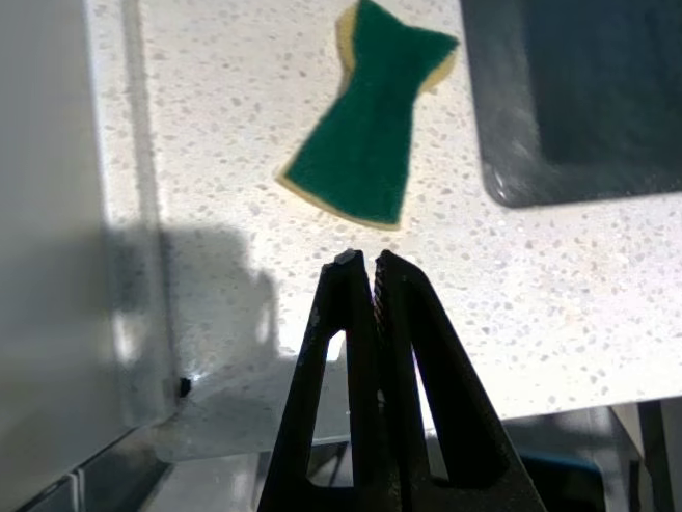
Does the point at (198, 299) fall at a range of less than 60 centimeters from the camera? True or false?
True.
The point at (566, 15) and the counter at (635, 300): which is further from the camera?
Given the point at (566, 15) and the counter at (635, 300), the farther one from the lens is the point at (566, 15).
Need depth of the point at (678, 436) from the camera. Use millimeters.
The point at (678, 436) lies at roughly 1111 millimeters from the camera.
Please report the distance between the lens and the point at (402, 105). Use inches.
The point at (402, 105) is at a depth of 12.6 inches.
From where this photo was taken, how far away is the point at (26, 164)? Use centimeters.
Measured from the camera, the point at (26, 164) is 18.6 centimeters away.
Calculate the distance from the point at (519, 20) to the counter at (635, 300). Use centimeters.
The real-world distance between the point at (519, 20) and the counter at (635, 300) is approximately 34.3 centimeters.
